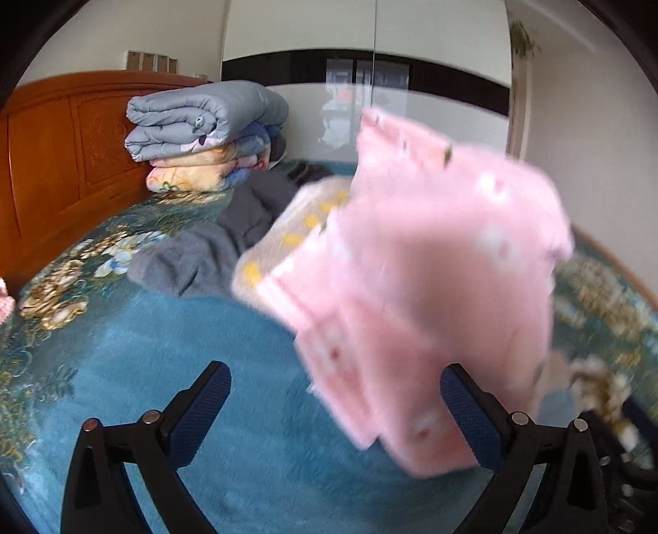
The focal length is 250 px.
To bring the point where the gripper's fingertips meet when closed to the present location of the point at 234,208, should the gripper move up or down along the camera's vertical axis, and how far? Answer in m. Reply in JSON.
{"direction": "up", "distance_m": 0.155}

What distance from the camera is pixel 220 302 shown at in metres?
0.284

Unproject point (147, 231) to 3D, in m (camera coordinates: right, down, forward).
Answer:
(-0.447, -0.134, 0.482)

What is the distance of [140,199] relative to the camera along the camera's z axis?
76.6cm

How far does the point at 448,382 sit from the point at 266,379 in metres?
0.154

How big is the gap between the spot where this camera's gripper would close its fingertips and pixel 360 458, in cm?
8.9

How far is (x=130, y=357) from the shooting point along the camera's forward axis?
198mm

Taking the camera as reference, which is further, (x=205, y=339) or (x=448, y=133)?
(x=448, y=133)

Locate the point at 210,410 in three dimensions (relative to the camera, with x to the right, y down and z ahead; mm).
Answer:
(-48, 49, 82)

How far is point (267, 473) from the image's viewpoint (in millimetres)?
133

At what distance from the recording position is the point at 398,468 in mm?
138

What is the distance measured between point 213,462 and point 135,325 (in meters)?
0.205

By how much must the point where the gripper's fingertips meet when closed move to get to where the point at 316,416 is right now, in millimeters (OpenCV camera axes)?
(-12, 64, 44)

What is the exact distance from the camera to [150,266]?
29.3cm

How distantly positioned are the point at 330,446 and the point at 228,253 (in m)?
0.268

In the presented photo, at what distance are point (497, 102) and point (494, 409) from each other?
6.897ft

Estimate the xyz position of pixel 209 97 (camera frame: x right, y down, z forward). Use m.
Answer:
(-0.366, -0.565, 0.527)

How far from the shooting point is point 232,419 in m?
0.167

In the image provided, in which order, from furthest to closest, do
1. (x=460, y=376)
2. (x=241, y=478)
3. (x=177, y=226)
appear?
(x=177, y=226)
(x=241, y=478)
(x=460, y=376)

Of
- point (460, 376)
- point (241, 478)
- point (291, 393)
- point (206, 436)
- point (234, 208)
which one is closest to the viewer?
point (460, 376)

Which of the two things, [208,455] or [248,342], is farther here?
[248,342]

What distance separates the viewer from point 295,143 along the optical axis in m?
1.523

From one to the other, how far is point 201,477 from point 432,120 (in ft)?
6.330

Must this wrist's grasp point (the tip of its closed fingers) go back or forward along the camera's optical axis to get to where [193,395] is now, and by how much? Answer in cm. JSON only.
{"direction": "back", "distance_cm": 5.6}

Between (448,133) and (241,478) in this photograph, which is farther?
(448,133)

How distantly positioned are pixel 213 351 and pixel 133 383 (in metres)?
0.095

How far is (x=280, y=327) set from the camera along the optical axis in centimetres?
25.3
